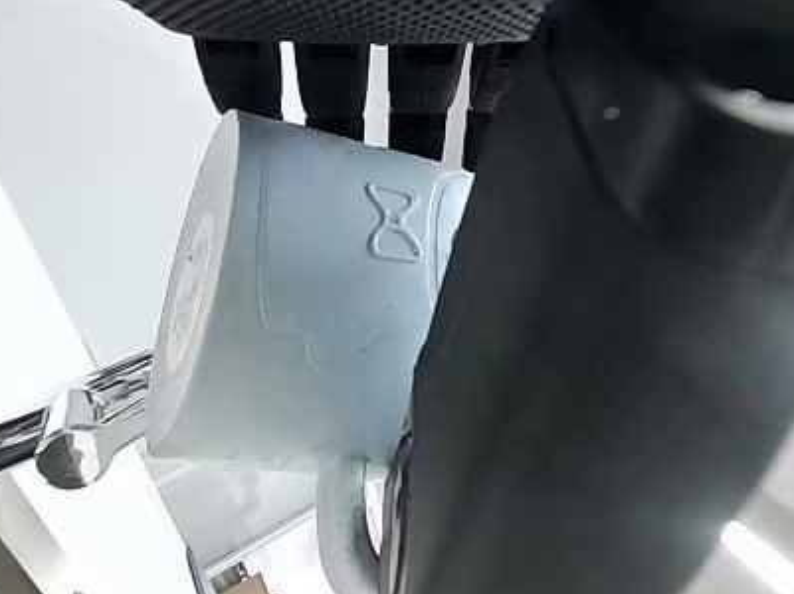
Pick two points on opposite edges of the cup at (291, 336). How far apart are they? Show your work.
Actual span ≈ 6.1 cm
Edge pixels: (258, 462), (344, 138)
Span in pixels = √((344 − 258)² + (462 − 138)²) = 335 px
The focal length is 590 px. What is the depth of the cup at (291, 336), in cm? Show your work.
Distance = focal length × actual span ÷ span in pixels = 590 × 6.1 ÷ 335 = 10.7 cm
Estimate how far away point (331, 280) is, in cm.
10.6
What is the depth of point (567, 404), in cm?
5.5
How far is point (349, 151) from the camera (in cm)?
11.8
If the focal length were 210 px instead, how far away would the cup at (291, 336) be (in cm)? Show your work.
Distance = focal length × actual span ÷ span in pixels = 210 × 6.1 ÷ 335 = 3.8 cm
